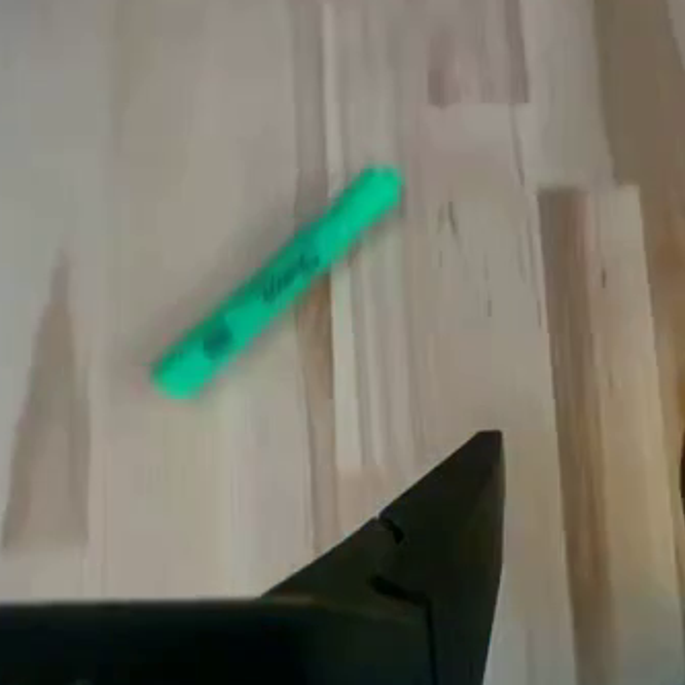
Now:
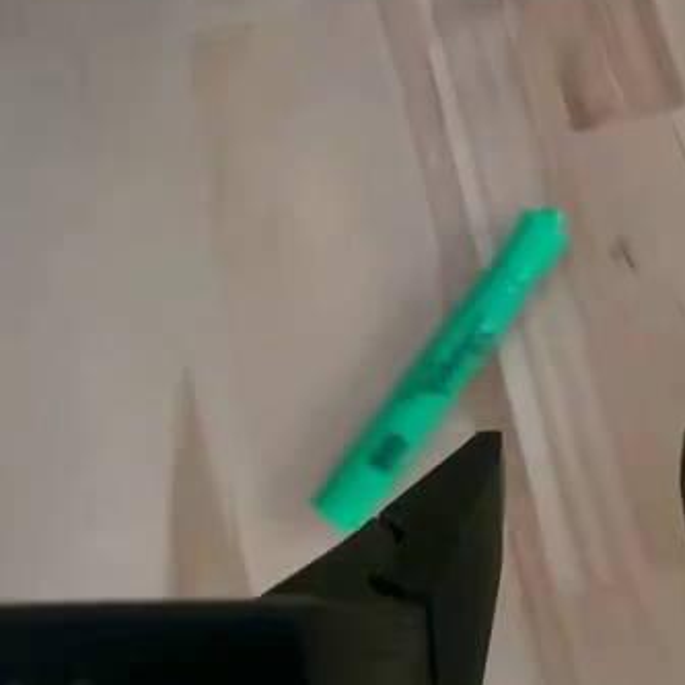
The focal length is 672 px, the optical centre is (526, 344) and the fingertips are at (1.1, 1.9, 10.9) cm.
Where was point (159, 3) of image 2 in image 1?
out of view
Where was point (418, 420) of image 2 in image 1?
[248, 322]
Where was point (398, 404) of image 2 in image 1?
[233, 306]
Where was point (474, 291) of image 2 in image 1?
[314, 224]
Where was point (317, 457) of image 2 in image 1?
[161, 335]
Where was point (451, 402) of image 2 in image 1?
[278, 311]
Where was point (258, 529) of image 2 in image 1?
[104, 385]
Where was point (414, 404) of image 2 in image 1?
[247, 308]
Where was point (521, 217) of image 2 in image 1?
[363, 170]
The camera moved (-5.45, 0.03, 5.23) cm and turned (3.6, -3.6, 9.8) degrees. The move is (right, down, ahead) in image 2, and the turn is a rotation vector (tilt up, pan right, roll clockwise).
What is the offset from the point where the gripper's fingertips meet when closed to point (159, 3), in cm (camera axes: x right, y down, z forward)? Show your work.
In image 1: out of view, so can't triangulate
Estimated depth ≈ 25.3 cm
Right of the camera ≈ -14.0 cm
Down from the camera ≈ -13.0 cm
From the fingertips = (right, down, depth) − fingertips = (-14.0, -13.0, 25.3) − (1.1, 1.9, 10.9) = (-15.1, -14.9, 14.4) cm
Between the fingers? no
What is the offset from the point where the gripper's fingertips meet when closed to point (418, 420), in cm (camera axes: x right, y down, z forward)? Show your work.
In image 1: (248, 322)
Lens distortion: small
Corrected for the turn = (248, 322) rotated by (-3.6, 3.6, -9.8) degrees = (299, 407)
Shift in x = 299 − 418 = -119 px
Pixels from centre = 299 − 526 = -227 px
Depth = (focal length × move right − pixels from centre × move ahead) / shift = (672 × (-5.45) − (-227) × 5.23) / (-119) = (-3662.4 − (-1187.21)) / (-119) = -2475.19 / (-119) = 20.8 cm
Right of the camera = (x − centre x) × depth / focal length = (418 − 526) × 20.8 / 672 = -3.3 cm
Down from the camera = (y − centre y) × depth / focal length = (420 − 344) × 20.8 / 672 = 2.4 cm
From the fingertips = (right, down, depth) − fingertips = (-3.3, 2.4, 20.8) − (1.1, 1.9, 10.9) = (-4.4, 0.5, 9.9) cm
Between the fingers? no
